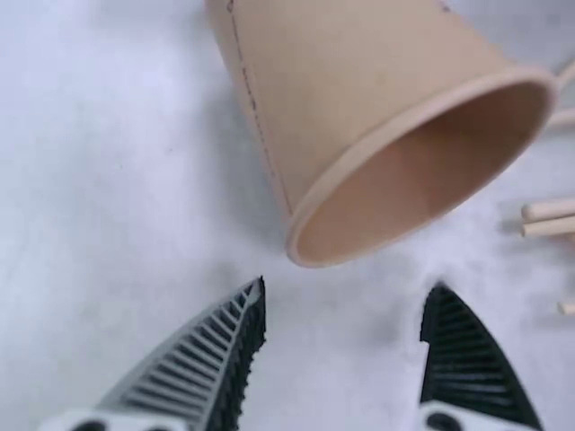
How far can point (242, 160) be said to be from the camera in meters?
0.16

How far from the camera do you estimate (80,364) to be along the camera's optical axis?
164 mm

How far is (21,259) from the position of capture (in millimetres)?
169

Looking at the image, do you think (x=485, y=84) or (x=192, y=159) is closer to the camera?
(x=485, y=84)

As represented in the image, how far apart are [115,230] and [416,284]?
0.12 m

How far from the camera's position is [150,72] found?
166 mm

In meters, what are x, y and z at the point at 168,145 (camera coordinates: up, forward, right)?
(0.026, 0.165, -0.044)

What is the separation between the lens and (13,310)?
16.9 centimetres

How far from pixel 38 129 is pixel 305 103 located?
134 millimetres

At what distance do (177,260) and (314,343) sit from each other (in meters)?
0.06

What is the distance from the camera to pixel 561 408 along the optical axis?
14.0 centimetres

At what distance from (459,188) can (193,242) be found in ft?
0.32

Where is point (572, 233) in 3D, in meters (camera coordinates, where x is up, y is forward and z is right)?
(-0.008, 0.143, 0.103)

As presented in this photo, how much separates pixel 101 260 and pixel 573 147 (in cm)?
18.3

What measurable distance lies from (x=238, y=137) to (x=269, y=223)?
36 millimetres

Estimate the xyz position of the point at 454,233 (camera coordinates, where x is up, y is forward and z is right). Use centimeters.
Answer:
(-0.9, 15.1, 6.5)

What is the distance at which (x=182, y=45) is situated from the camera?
0.541 ft

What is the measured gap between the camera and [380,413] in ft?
0.48

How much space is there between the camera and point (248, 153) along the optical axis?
0.16m

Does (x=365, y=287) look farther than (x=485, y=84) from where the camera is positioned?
Yes

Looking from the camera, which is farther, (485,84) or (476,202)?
(476,202)
